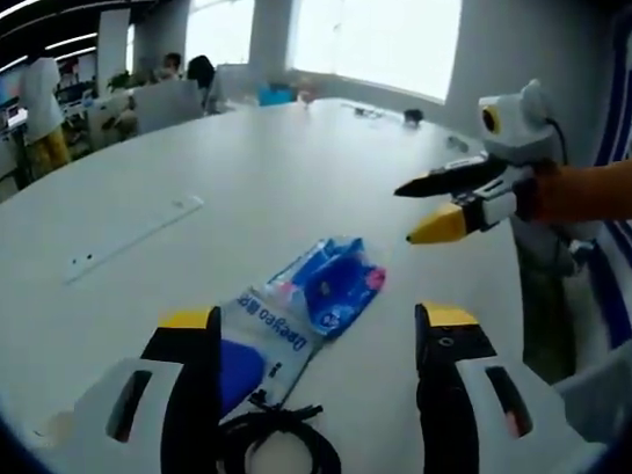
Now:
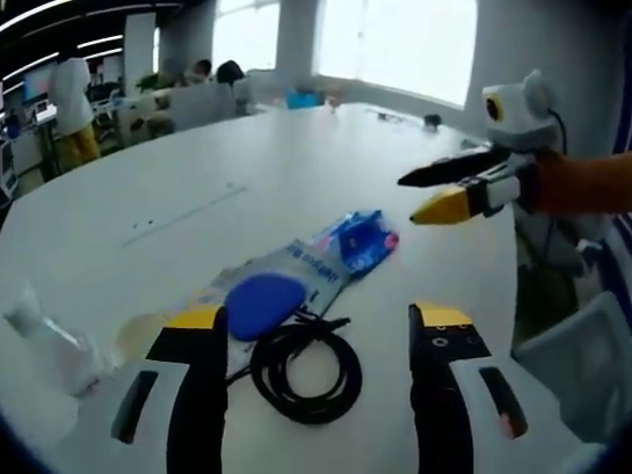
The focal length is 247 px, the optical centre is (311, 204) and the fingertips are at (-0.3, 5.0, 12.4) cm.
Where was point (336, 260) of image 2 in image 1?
[303, 317]
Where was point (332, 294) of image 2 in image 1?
[298, 368]
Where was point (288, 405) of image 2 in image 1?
out of view
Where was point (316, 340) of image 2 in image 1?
[279, 431]
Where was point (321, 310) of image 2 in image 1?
[284, 392]
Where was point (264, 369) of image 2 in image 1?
[219, 462]
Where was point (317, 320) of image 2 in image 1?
[278, 409]
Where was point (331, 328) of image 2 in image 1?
[297, 418]
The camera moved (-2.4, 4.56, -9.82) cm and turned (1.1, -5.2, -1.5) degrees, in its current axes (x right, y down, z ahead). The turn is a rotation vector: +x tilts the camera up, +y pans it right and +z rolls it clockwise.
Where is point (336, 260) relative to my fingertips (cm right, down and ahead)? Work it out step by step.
Match in image 1: (303, 317)
Lens distortion: too large to triangulate
Depth by eye ≈ 32.7 cm
Right of the camera = (x - centre x) · depth / focal length = (336 - 311) · 32.7 / 247 = 3.3 cm
Down from the camera = (y - centre y) · depth / focal length = (260 - 204) · 32.7 / 247 = 7.4 cm
From the fingertips = (right, down, depth) - fingertips = (3.3, 7.4, 32.7) - (-0.3, 5.0, 12.4) = (3.6, 2.4, 20.3) cm
If I closed now, would that point be between the fingertips? no
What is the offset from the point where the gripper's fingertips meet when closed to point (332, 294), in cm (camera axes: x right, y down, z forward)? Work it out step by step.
Match in image 1: (298, 368)
Lens distortion: too large to triangulate
Depth by eye ≈ 29.6 cm
Right of the camera ≈ 2.6 cm
Down from the camera ≈ 11.4 cm
From the fingertips = (right, down, depth) - fingertips = (2.6, 11.4, 29.6) - (-0.3, 5.0, 12.4) = (2.9, 6.4, 17.2) cm
If I closed now, would that point be between the fingertips? no
